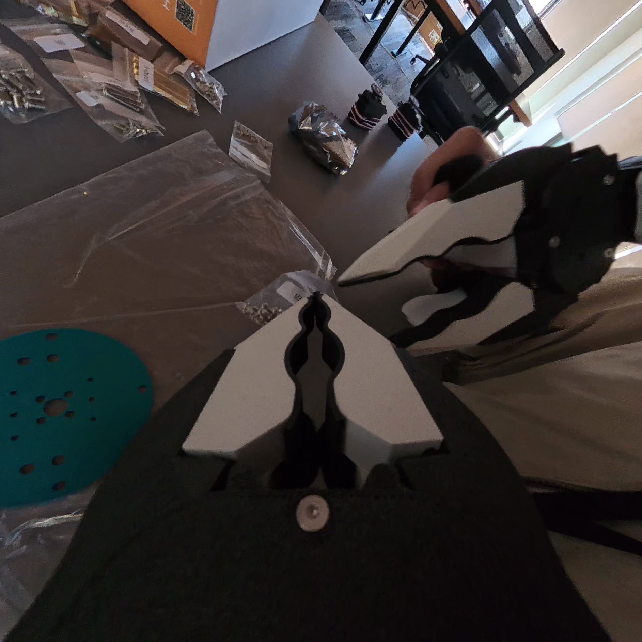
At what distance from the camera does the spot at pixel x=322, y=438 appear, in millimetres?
approximately 206mm
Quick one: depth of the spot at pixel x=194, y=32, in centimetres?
approximately 24.1cm
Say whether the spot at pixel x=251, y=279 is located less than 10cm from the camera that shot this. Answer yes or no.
no
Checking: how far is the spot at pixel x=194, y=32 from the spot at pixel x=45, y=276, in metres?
approximately 0.250m
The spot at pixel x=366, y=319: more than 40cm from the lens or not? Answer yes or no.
no
